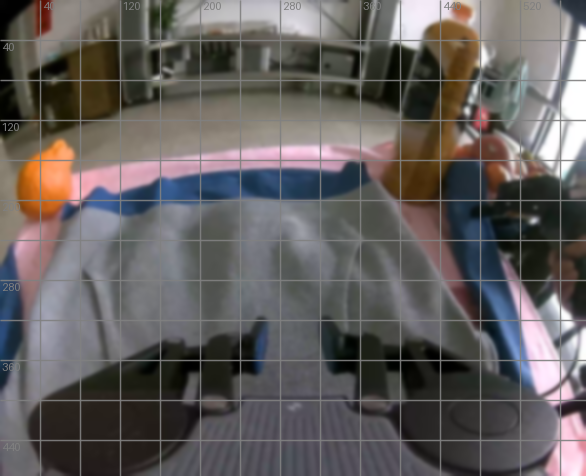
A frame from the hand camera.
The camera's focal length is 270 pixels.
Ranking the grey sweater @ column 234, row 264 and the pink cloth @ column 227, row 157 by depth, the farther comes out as the pink cloth.
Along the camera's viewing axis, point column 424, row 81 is 244 mm out.
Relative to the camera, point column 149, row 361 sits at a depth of 77 mm.
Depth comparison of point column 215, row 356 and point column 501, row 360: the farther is point column 501, row 360.
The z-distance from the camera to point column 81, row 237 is 224 mm.
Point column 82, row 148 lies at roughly 1183 mm from the camera.
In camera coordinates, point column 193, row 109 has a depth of 1515 mm.
